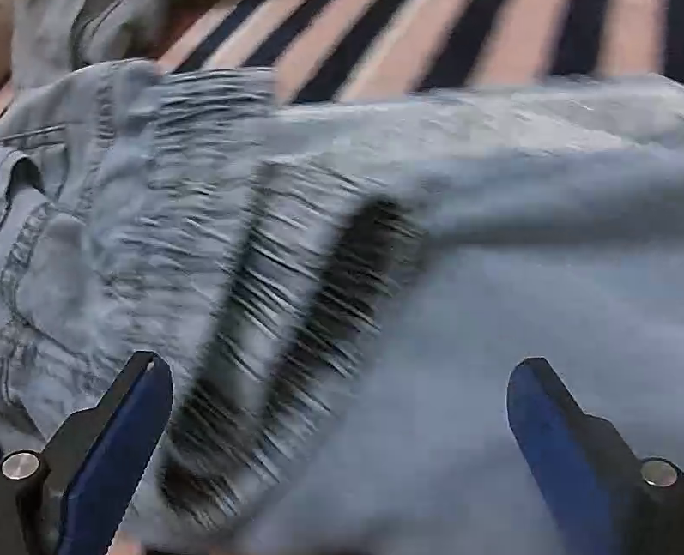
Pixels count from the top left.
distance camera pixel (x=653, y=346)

The distance between the lens and pixel (x=653, y=346) is 5.3 inches.

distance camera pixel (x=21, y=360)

The distance between the lens and pixel (x=21, y=360) is 7.4 inches.

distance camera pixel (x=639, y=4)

The distance between the lens and pixel (x=639, y=4) is 9.9 inches.

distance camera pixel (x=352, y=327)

The distance between the lens and pixel (x=352, y=327) is 7.0 inches.

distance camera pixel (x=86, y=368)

The distance between the lens and pixel (x=86, y=368) is 7.1 inches.

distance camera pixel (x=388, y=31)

The distance between the lens and pixel (x=388, y=31) is 12.4 inches.

